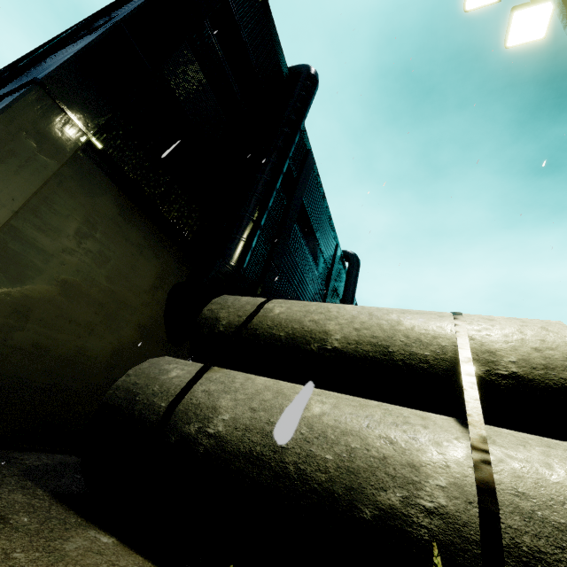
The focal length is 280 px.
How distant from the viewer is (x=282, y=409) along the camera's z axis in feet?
10.1

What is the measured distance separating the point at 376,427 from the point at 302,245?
13292 millimetres

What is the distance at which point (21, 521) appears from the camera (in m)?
2.58

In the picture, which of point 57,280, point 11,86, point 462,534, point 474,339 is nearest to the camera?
point 462,534

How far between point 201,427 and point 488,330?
373cm

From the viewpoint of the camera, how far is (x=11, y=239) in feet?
14.8

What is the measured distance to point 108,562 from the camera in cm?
239

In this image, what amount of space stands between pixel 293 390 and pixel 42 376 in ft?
15.1

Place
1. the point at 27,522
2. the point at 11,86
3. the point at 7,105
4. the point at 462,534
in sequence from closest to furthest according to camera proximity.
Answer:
the point at 462,534 < the point at 27,522 < the point at 7,105 < the point at 11,86

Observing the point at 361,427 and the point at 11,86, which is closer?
the point at 361,427

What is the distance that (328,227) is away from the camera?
64.5 ft

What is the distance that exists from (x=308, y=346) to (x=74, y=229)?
15.9 feet

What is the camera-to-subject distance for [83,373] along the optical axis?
5586 mm

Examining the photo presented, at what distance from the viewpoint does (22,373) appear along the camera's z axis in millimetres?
4715

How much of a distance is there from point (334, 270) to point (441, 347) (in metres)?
17.3

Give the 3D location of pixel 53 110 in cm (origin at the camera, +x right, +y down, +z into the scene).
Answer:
(-386, -291, 477)

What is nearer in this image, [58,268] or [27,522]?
[27,522]

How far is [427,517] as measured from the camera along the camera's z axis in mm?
2113

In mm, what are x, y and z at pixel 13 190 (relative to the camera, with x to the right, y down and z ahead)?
(-4137, -1420, 4348)

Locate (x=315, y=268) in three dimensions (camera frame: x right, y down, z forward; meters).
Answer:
(2.02, -0.91, 17.72)

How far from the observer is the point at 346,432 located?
2.73m

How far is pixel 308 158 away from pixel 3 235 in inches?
537

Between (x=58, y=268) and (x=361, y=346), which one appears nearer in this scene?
(x=361, y=346)
